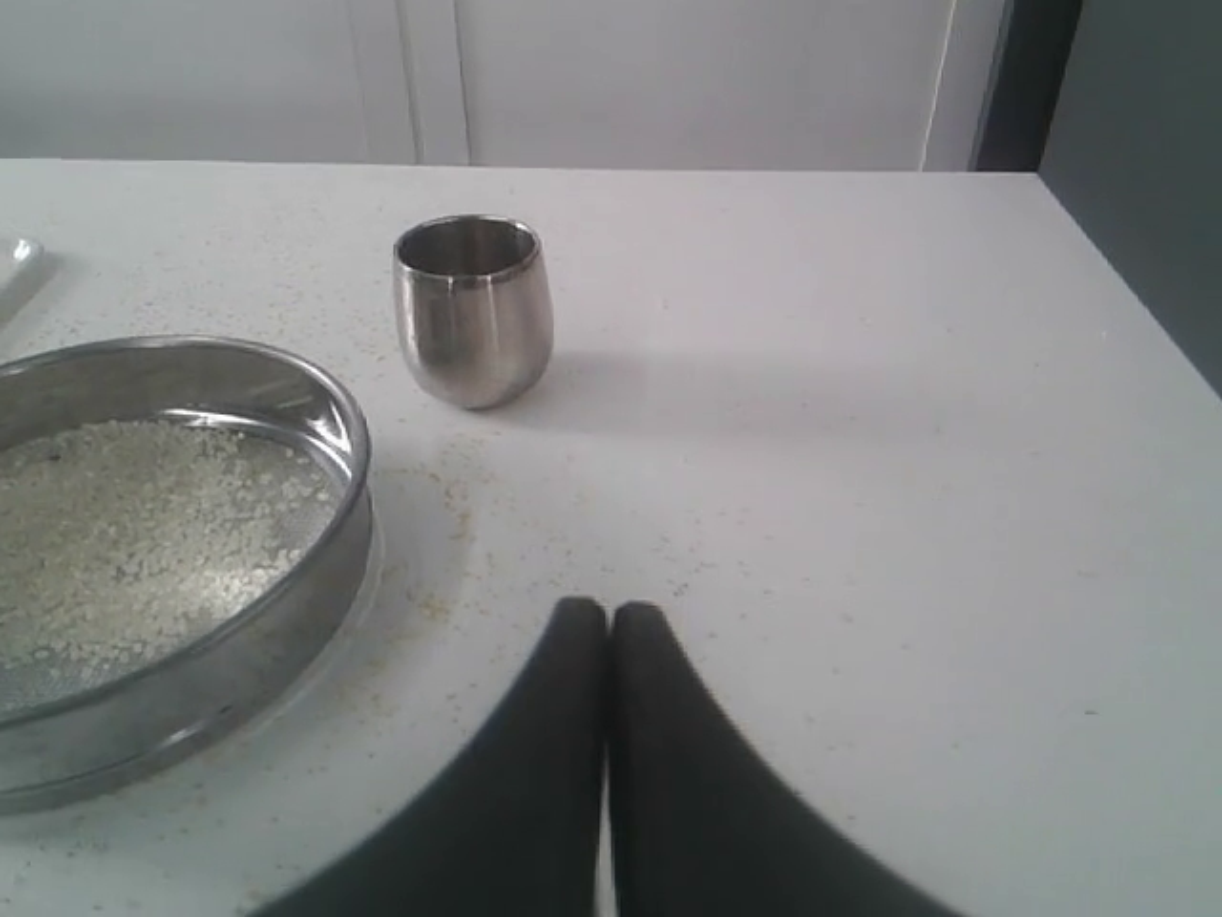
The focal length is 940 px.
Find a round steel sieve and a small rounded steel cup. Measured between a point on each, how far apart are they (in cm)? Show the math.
Round steel sieve: pixel (165, 553), depth ≈ 37.9 cm
Small rounded steel cup: pixel (474, 304), depth ≈ 41.2 cm
Gap across the image ≈ 15.7 cm
Depth gap = 41.2 - 37.9 = 3.3 cm
Total distance = sqrt(gap across the image^2 + depth gap^2) = sqrt(15.7^2 + 3.3^2) = 16.0 cm
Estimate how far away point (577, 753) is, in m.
0.082
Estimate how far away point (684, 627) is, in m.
0.344
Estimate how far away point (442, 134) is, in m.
1.062
